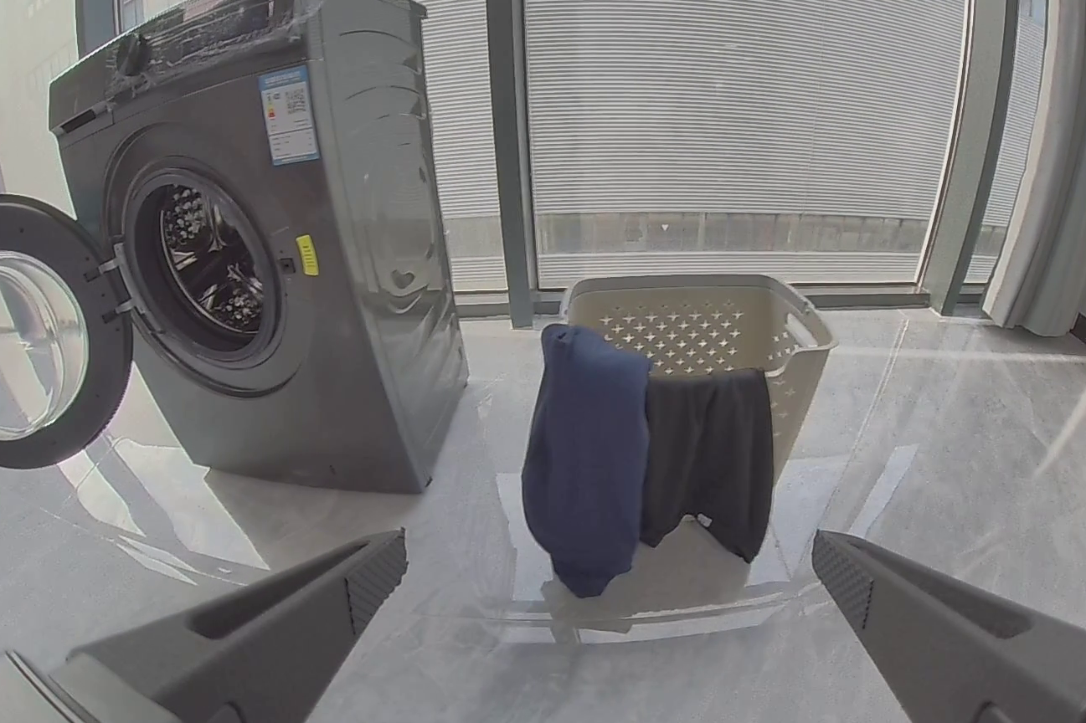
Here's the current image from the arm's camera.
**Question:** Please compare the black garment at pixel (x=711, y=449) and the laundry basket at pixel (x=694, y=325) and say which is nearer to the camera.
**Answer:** Closer: the black garment

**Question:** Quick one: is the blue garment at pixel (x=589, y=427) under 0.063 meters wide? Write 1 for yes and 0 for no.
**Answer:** 0

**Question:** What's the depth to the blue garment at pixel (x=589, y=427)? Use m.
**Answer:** Roughly 0.508 meters from the viewpoint.

